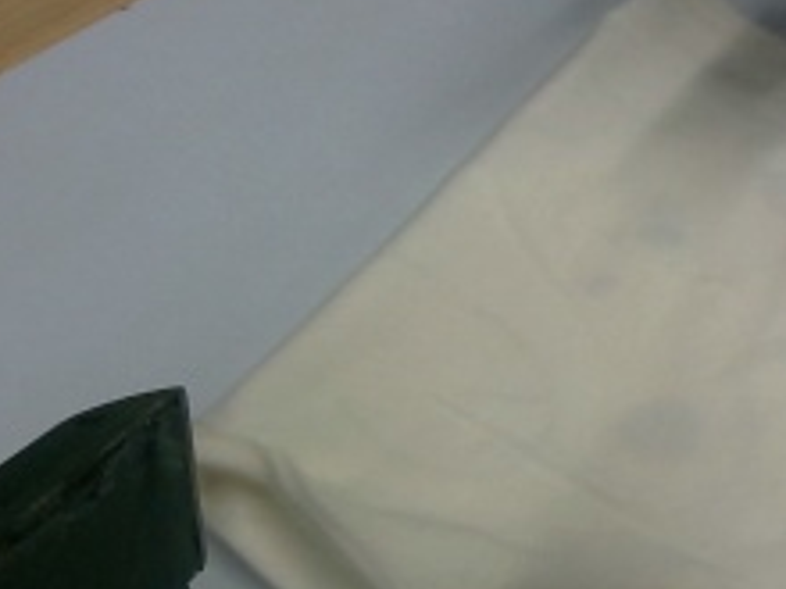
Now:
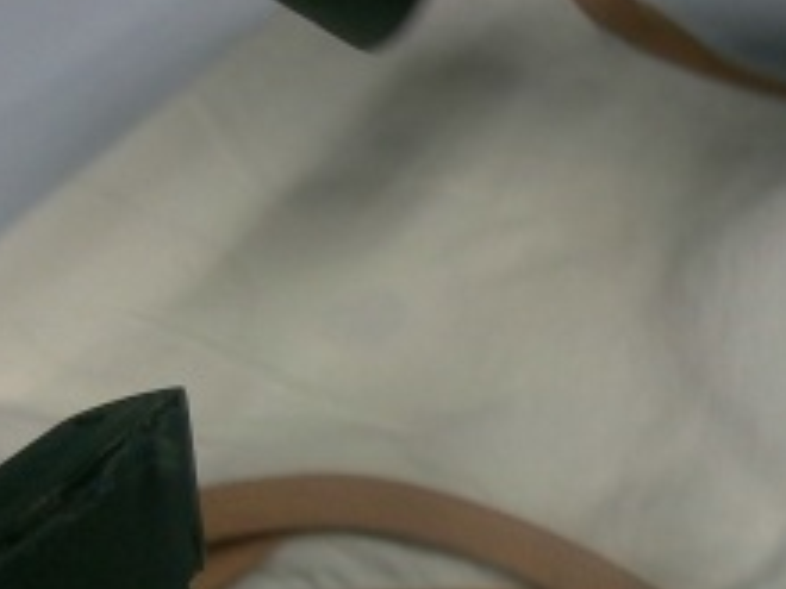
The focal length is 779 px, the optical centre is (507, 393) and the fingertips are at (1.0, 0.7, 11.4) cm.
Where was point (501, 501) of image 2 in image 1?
out of view
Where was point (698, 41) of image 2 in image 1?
out of view
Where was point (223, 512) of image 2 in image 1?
out of view
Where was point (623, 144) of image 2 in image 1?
out of view
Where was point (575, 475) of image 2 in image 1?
out of view
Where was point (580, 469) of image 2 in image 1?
out of view
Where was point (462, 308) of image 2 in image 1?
[750, 434]
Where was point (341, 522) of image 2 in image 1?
out of view
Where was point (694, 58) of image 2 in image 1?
out of view
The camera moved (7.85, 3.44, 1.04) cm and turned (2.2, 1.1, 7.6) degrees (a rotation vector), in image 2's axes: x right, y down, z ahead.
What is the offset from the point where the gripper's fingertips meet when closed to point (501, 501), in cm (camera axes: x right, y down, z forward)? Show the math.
In image 1: out of view, so can't triangulate
Depth by eye ≈ 18.0 cm
Right of the camera = (x - centre x) · depth / focal length = (501 - 507) · 18.0 / 779 = -0.1 cm
Down from the camera = (y - centre y) · depth / focal length = (501 - 393) · 18.0 / 779 = 2.5 cm
From the fingertips = (right, down, depth) - fingertips = (-0.1, 2.5, 18.0) - (1.0, 0.7, 11.4) = (-1.1, 1.8, 6.6) cm
Between the fingers? no
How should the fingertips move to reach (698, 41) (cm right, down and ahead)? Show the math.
In image 1: out of view, so can't triangulate
Depth by eye ≈ 29.3 cm
Right of the camera ≈ 7.2 cm
Down from the camera ≈ -13.4 cm
From the fingertips = (right, down, depth) - fingertips = (7.2, -13.4, 29.3) - (1.0, 0.7, 11.4) = (6.2, -14.1, 17.9) cm
Between the fingers? no
